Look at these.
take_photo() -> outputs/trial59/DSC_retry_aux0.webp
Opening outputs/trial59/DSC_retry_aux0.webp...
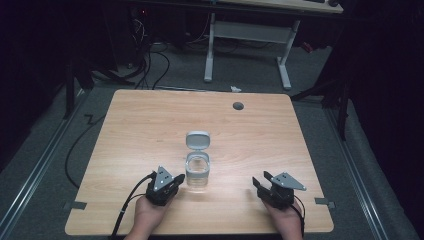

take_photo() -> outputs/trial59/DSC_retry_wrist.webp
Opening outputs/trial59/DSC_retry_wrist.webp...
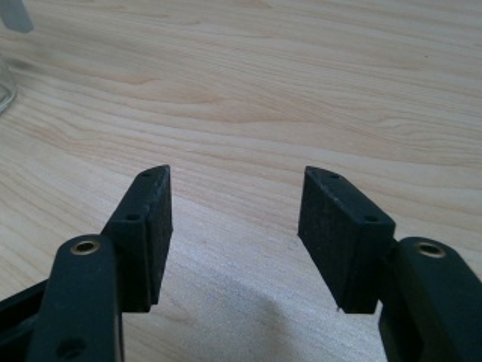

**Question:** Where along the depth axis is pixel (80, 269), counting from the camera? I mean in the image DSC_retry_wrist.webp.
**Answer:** 5.9 centimeters

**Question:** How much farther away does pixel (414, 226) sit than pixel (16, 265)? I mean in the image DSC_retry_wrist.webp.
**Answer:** 3.2 centimeters

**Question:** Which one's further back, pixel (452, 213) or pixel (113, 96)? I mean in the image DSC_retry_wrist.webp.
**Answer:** pixel (113, 96)

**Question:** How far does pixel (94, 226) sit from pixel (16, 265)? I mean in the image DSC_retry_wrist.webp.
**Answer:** 3.5 centimeters

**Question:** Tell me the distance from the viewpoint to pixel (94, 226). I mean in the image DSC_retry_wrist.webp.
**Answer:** 14.7 centimeters

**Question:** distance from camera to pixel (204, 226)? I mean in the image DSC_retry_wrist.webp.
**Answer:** 15.2 centimeters

